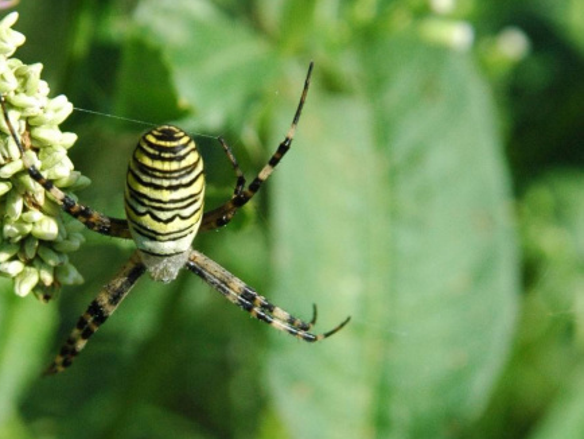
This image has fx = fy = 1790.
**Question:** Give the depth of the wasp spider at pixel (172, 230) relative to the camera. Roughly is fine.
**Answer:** 19 cm

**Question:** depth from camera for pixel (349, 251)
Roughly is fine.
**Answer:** 26 cm

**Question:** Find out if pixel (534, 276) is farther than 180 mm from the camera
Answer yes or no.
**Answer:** yes

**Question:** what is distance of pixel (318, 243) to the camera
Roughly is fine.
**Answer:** 25 cm

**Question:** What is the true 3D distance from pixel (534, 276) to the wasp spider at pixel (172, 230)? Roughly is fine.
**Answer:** 12 cm

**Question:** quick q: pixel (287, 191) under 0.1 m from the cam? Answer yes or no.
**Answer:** no

